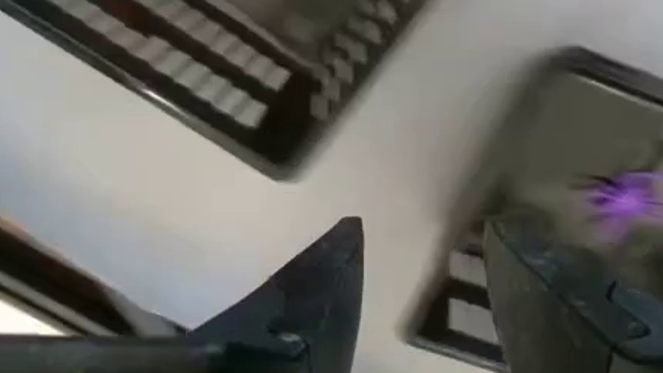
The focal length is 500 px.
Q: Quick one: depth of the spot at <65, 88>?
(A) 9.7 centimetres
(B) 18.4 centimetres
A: (B)
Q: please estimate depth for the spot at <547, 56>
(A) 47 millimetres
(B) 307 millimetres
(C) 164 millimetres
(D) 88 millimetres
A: (C)
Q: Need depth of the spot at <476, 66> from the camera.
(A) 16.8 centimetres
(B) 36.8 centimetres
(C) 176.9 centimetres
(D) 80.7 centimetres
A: (A)
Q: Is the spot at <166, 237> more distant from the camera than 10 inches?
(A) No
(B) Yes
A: (A)
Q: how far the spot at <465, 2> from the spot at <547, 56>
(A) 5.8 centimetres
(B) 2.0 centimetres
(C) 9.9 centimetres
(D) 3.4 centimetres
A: (D)
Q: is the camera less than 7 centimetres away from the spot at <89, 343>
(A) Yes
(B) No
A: (A)
